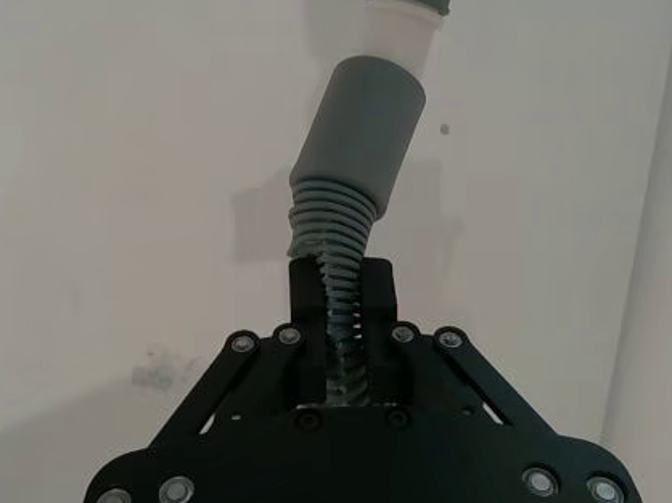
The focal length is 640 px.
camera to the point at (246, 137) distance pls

I'd say 28.4cm.

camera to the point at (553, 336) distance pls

I'd say 37.6cm.

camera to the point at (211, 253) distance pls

I'd say 28.0cm.

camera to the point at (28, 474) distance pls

I'd say 25.3cm.

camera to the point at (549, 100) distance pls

I'd say 36.6cm.

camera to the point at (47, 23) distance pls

I'd say 24.2cm.

